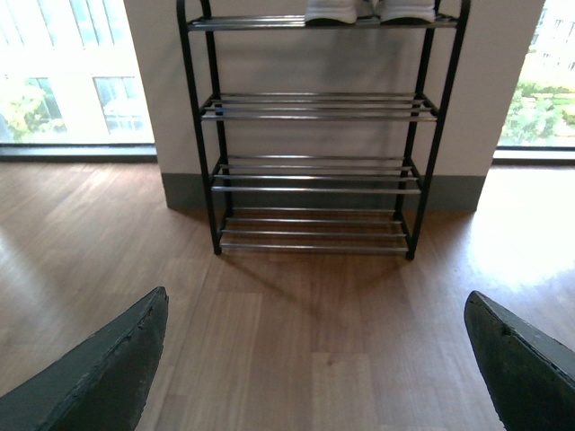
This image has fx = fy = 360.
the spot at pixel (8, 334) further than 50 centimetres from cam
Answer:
yes
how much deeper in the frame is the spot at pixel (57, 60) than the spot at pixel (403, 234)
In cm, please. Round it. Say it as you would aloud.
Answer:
thirty-six centimetres
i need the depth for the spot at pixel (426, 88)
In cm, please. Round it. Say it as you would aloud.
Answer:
ninety centimetres
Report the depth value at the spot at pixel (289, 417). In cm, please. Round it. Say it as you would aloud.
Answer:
fifty-nine centimetres
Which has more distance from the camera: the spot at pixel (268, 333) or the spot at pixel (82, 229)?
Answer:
the spot at pixel (82, 229)
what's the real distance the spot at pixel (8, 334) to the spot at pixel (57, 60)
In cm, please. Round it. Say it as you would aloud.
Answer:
one hundred nine centimetres
